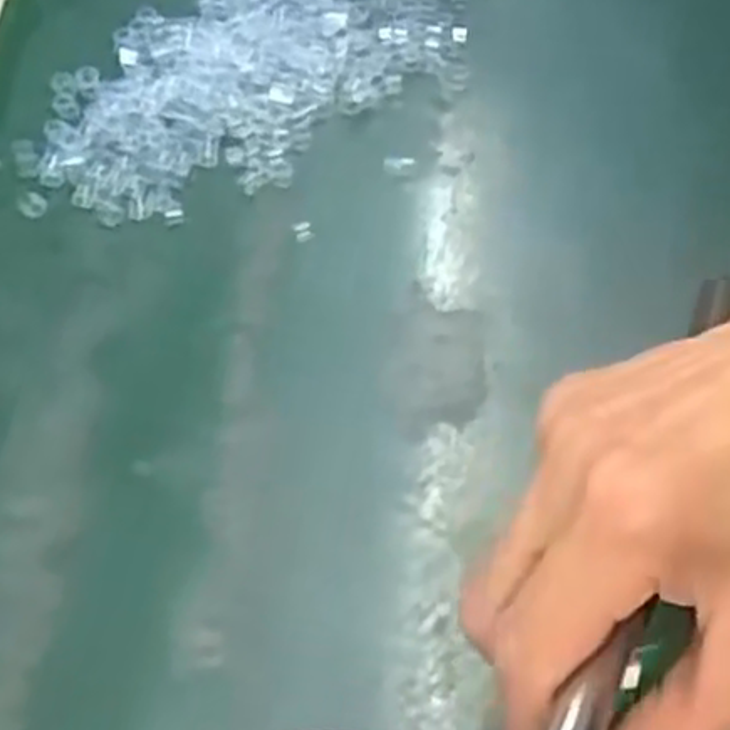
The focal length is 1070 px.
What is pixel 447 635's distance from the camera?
362mm

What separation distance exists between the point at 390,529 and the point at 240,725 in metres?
0.071

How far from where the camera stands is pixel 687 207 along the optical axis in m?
0.437

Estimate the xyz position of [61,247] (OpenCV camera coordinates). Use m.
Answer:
(-0.116, -0.048, 0.443)

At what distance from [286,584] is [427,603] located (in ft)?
0.154

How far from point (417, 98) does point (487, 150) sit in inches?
1.62

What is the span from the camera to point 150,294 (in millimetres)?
430

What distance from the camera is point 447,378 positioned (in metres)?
0.403

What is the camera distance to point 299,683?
36.5cm

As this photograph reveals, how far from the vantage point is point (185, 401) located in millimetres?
407

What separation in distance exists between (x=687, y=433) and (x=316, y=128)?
0.864 ft

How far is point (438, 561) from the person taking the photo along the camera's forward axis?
37.3 cm

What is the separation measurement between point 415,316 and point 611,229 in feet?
0.296

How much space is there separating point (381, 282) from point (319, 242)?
0.031 m

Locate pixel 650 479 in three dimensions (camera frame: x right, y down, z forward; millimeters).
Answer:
(61, 24, 230)

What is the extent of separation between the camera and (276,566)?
0.383 metres

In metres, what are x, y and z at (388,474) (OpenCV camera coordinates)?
(0.010, 0.036, 0.390)

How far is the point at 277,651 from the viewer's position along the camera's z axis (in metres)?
0.370
